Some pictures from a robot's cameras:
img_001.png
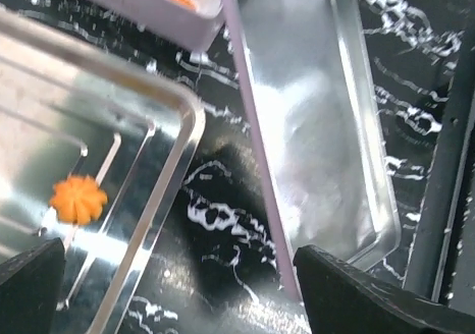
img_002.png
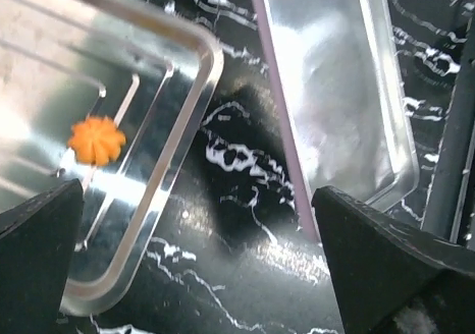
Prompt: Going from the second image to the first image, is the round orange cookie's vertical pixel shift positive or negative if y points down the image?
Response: positive

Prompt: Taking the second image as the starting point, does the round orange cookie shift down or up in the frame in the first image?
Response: down

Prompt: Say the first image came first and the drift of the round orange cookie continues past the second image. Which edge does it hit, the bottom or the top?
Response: the top

